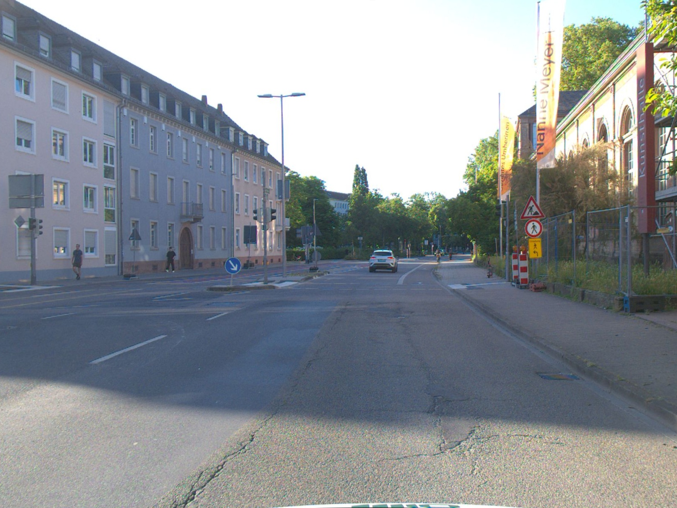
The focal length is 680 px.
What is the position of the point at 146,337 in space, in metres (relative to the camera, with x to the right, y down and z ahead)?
(-3.34, 1.38, 12.06)

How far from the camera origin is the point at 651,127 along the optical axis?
50.1 feet

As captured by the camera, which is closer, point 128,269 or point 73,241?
point 73,241

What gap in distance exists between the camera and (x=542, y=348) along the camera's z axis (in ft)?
35.9

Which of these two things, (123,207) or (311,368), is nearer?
(311,368)

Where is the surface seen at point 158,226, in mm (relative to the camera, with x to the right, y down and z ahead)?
(-13527, -1970, 51929)

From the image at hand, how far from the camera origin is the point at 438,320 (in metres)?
15.0

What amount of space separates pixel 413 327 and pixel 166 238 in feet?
139

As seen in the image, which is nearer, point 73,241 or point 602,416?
point 602,416

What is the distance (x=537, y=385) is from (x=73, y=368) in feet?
19.3

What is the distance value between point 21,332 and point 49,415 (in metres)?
7.59

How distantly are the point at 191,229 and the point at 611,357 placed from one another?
51493mm

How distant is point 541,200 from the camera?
89.3 feet

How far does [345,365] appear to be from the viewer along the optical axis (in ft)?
30.0

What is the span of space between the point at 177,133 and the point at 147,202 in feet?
25.1

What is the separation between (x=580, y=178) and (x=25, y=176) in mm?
25384

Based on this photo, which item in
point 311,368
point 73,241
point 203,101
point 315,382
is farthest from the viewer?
point 203,101

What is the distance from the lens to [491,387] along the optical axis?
25.6ft

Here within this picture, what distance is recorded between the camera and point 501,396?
7360 millimetres

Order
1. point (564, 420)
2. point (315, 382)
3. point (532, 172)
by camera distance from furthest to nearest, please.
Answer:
point (532, 172), point (315, 382), point (564, 420)

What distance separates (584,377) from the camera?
855cm

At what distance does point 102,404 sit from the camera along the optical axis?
6.93m

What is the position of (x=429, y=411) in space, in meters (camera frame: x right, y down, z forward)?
(0.88, 1.45, 6.60)
